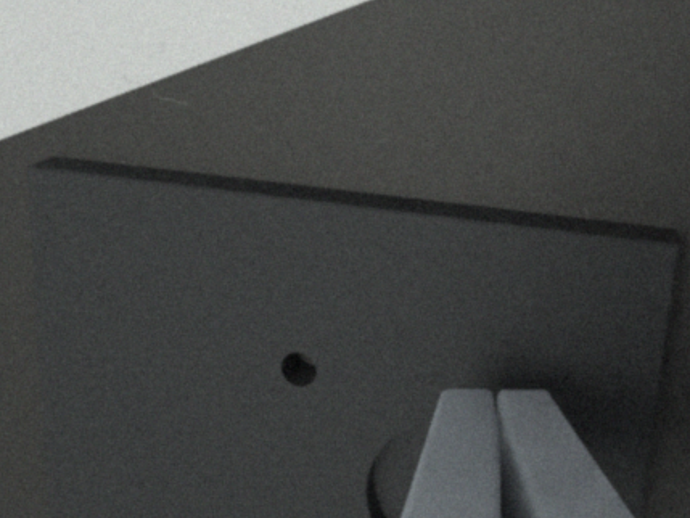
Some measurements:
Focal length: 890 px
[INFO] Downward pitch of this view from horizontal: 64°
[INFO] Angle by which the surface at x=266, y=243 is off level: 0°
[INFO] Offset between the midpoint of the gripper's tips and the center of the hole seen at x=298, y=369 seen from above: 1.7 in
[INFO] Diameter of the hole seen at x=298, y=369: 0.3 in
